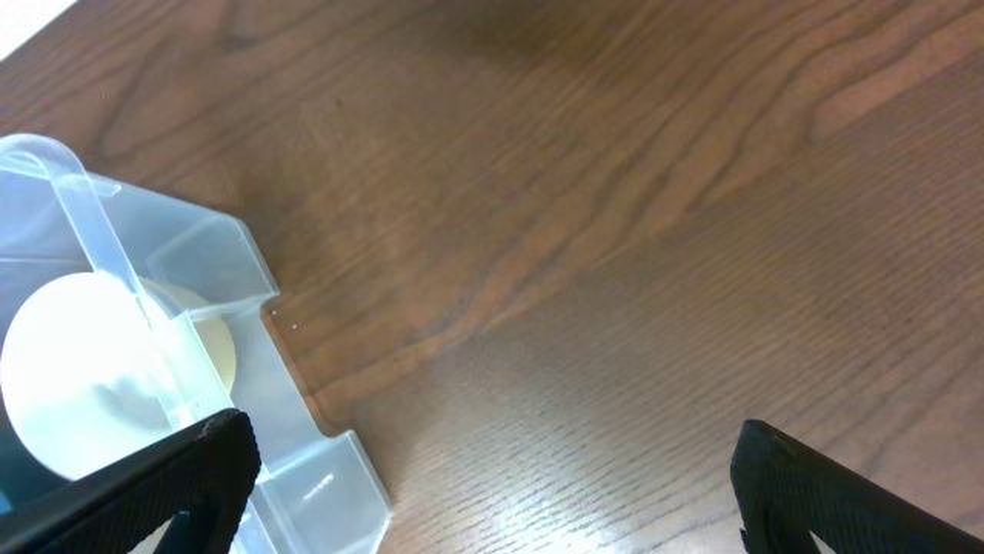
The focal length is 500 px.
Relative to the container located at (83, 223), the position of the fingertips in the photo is lower.
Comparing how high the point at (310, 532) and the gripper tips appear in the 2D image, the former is lower.
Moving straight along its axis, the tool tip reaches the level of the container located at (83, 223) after 125 mm.
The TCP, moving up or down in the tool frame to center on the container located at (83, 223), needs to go 4 mm up.
